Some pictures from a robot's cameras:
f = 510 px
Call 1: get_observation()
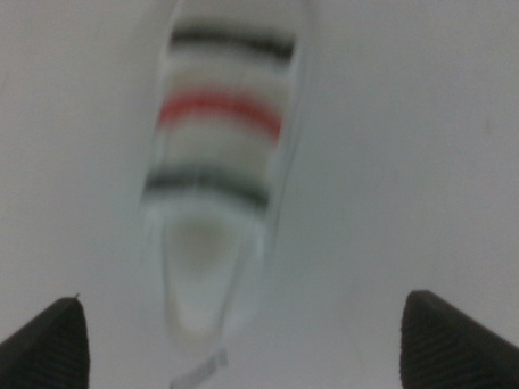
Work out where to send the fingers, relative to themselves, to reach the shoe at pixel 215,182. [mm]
Left: 8 mm; up: 12 mm; forward: 69 mm
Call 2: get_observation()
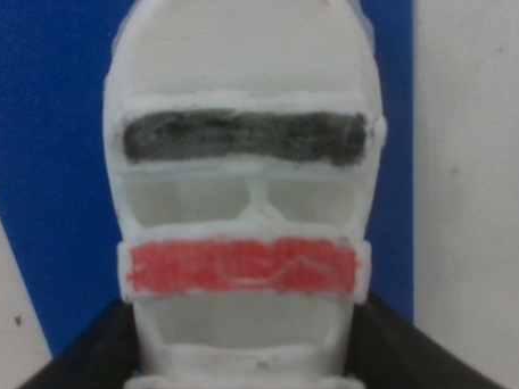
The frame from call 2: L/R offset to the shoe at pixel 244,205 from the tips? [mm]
Left: 2 mm
